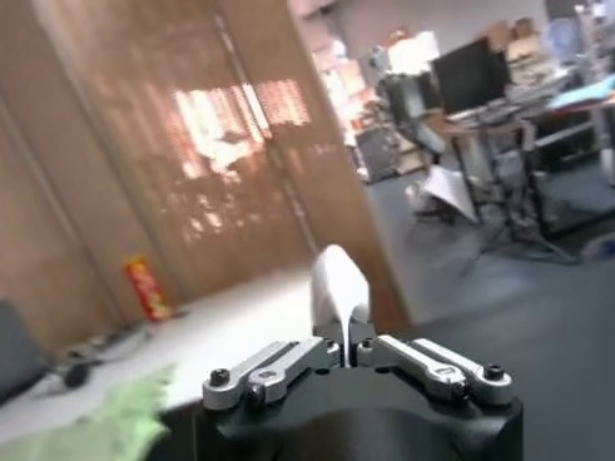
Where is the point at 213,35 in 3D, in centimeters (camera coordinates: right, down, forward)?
(-27.9, -58.0, 123.9)

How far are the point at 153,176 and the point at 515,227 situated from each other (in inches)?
84.54

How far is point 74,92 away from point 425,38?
21.039 feet

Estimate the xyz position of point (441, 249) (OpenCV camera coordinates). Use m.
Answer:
(0.977, 0.142, 2.950)

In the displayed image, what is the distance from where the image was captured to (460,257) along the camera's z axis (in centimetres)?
270.8

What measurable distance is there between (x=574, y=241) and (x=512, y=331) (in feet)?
6.768

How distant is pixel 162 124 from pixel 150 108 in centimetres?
5.8

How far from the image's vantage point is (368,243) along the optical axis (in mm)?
1105

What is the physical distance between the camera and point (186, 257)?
4.606 ft

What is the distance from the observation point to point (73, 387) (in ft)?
3.305

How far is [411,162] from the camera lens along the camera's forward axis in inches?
234.26

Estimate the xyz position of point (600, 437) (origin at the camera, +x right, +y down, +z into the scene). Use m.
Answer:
(0.266, 0.188, 0.357)

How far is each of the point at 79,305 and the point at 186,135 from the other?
2.266ft

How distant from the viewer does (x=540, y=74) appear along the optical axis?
384.6 cm

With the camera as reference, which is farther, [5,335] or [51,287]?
[51,287]

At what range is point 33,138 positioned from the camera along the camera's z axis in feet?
4.419

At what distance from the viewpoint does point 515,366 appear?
47.9 cm

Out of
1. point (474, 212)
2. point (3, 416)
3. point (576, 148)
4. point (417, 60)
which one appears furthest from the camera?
point (417, 60)

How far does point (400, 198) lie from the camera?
4.845m

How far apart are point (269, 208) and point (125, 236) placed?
19.29 inches

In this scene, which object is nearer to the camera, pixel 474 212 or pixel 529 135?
pixel 529 135

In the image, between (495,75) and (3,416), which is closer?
(3,416)

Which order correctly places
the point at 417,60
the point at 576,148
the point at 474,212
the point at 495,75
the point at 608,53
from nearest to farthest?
the point at 495,75 < the point at 608,53 < the point at 474,212 < the point at 576,148 < the point at 417,60
